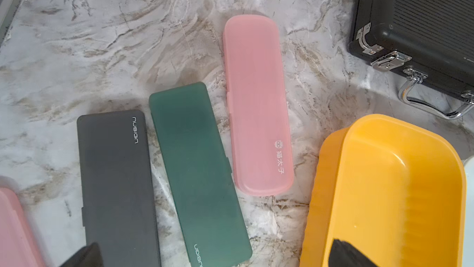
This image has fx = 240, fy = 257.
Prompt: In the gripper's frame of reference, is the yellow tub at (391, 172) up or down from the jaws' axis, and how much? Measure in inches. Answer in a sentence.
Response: The TCP, moving up or down in gripper coordinates to center on the yellow tub at (391, 172), needs to go 4.8 inches down.

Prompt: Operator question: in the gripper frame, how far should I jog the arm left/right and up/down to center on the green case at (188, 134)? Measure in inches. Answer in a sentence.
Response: The in-plane displacement from the gripper axis to the green case at (188, 134) amounts to 1.2 inches to the left and 1.8 inches down.

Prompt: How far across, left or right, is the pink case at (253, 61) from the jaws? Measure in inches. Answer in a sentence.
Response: The off-center distance of the pink case at (253, 61) from the gripper centerline is 1.9 inches to the right.

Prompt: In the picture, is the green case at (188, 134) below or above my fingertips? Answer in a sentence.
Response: The green case at (188, 134) appears above the fingertips in the picture.

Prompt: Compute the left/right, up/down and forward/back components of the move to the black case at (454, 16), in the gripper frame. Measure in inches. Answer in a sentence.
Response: The TCP reaches the black case at (454, 16) after a tool-frame translation of 12.6 inches to the right, 2.5 inches up and 11.0 inches forward.

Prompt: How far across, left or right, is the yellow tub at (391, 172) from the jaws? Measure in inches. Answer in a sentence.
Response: The off-center distance of the yellow tub at (391, 172) from the gripper centerline is 9.8 inches to the right.

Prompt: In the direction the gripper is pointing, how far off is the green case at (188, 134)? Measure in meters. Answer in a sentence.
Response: Moving straight along its axis, the tool tip reaches the level of the green case at (188, 134) after 0.172 meters.

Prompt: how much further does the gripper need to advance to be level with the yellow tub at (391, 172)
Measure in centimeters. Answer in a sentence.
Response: Counting only the direction the gripper points, the yellow tub at (391, 172) is ahead of the jaw tips by 20.5 centimeters.

